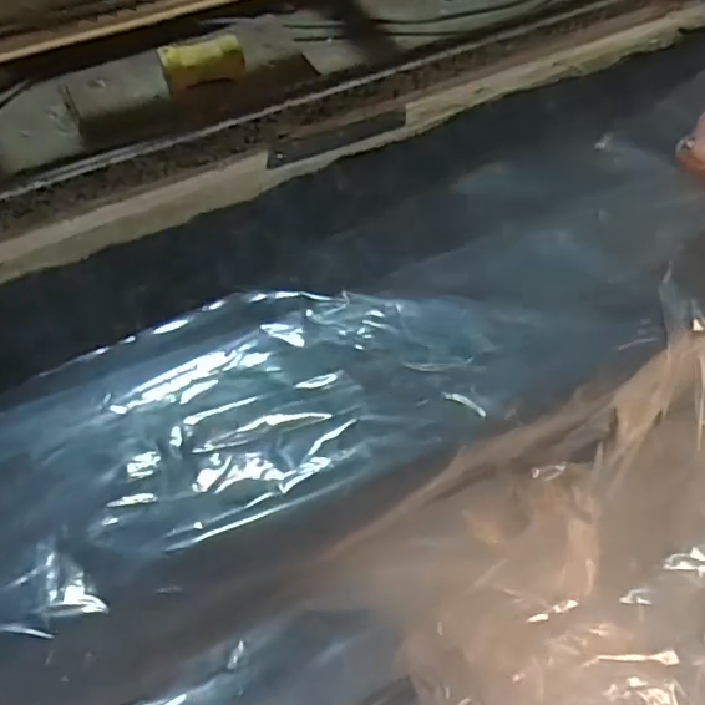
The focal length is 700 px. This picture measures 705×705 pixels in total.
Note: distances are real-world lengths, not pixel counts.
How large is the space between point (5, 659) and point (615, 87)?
45.5 centimetres

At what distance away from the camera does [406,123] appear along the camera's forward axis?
1.467 ft

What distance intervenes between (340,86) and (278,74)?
0.133ft

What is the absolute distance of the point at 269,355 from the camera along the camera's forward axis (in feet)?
1.149

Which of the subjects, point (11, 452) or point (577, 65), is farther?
point (577, 65)

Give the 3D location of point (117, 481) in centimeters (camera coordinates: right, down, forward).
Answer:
(-10.7, 5.9, 31.6)

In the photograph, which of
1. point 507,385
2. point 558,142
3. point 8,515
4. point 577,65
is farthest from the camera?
point 577,65

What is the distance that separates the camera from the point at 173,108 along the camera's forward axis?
409 millimetres

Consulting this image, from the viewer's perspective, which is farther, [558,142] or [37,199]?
[558,142]

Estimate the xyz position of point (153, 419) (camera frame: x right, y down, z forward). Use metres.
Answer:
(-0.095, 0.032, 0.332)

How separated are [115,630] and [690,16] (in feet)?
1.790

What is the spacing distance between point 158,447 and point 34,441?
5.7 cm

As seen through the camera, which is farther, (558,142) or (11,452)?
(558,142)

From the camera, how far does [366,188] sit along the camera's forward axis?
1.340 feet

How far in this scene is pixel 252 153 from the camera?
16.84 inches

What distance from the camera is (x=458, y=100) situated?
1.524 feet

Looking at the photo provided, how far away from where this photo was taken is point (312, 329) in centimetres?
35.7

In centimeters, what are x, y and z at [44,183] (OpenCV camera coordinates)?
(-16.6, -9.1, 37.4)

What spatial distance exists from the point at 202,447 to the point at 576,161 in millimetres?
270

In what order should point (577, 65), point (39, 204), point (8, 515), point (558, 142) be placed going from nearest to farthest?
1. point (8, 515)
2. point (39, 204)
3. point (558, 142)
4. point (577, 65)

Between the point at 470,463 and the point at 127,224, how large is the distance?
0.759 feet

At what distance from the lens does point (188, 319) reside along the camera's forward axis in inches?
14.30

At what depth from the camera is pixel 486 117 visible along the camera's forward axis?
17.37 inches
